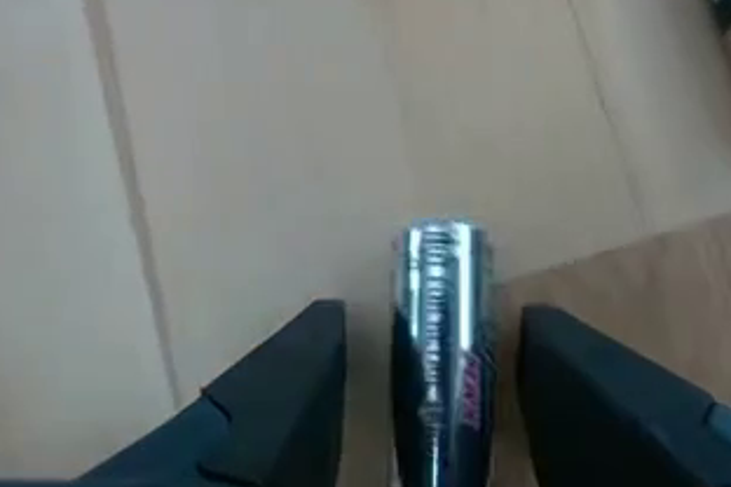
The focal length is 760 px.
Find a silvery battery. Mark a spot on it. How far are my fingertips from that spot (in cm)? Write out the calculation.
Where the fingertips would meet: at (438, 344), depth ≈ 11.0 cm
Silvery battery: at (446, 378), depth ≈ 7.7 cm
Ahead = object depth − fingertip depth = 7.7 − 11.0 = -3.3 cm
Right of the fingertips ≈ -0.2 cm
Down from the fingertips ≈ -0.2 cm
Total distance = √(ahead² + right² + down²) = √((-3.3)² + (-0.2)² + (-0.2)²) = 3.3 cm
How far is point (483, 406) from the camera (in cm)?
7.8
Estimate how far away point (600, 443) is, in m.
0.077
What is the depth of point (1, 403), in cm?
8.8
